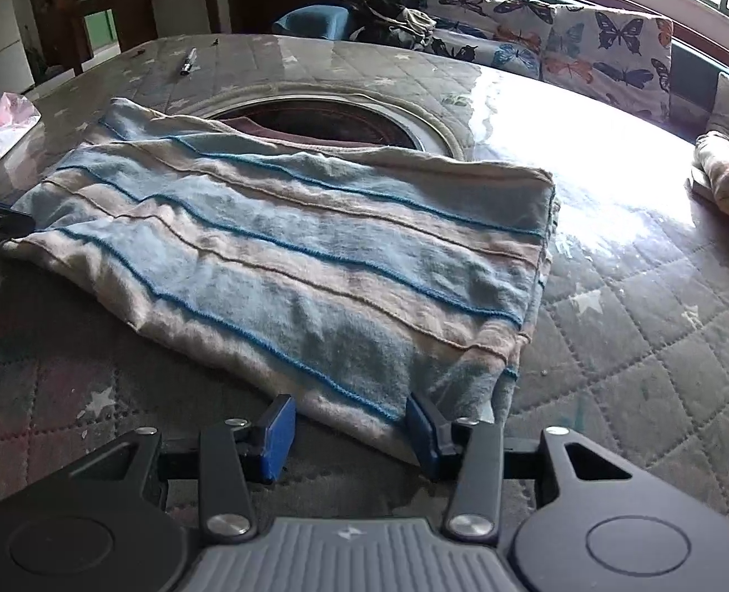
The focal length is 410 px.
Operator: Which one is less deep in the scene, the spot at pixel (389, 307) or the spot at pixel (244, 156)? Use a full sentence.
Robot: Between the spot at pixel (244, 156) and the spot at pixel (389, 307), the nearer to the camera turns out to be the spot at pixel (389, 307).
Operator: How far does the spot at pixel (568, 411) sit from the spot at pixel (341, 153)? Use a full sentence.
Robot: The spot at pixel (341, 153) and the spot at pixel (568, 411) sit about 20.3 cm from each other.
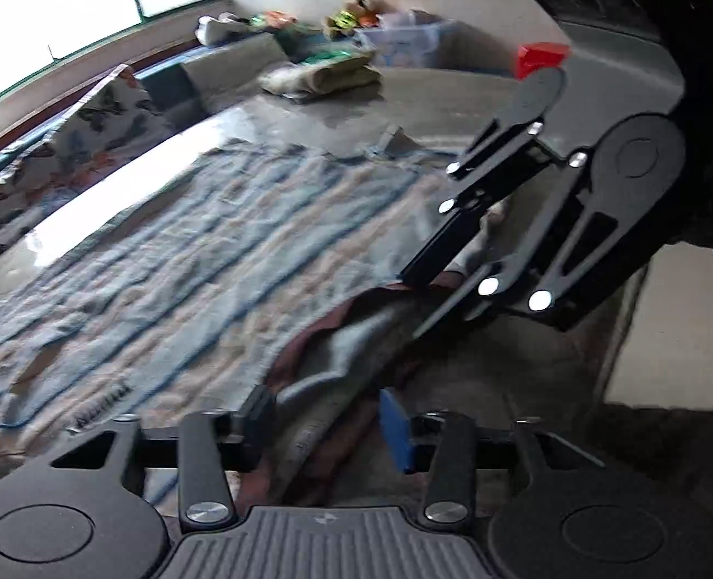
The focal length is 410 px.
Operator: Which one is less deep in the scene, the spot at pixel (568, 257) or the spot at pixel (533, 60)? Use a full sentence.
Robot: Between the spot at pixel (533, 60) and the spot at pixel (568, 257), the nearer to the camera turns out to be the spot at pixel (568, 257).
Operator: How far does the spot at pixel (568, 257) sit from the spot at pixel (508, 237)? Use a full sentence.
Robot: The spot at pixel (508, 237) and the spot at pixel (568, 257) sit about 16.0 cm from each other.
